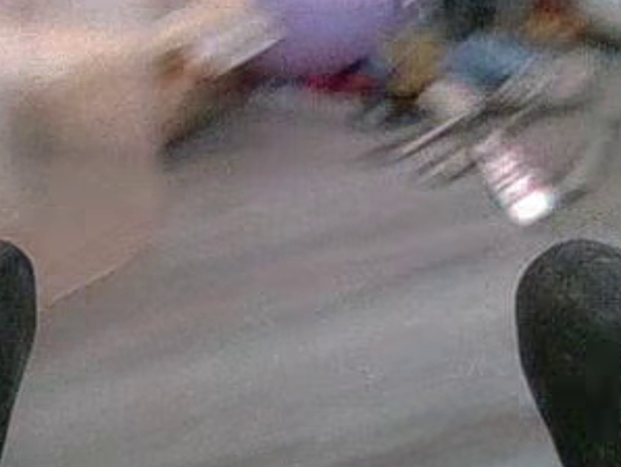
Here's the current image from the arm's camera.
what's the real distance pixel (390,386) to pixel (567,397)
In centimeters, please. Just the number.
17.8
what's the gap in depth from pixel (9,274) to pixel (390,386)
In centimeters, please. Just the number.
17.5
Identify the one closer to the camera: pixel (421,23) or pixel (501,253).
pixel (501,253)
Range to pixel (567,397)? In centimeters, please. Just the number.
9.2
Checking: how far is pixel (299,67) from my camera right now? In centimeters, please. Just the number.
51.2
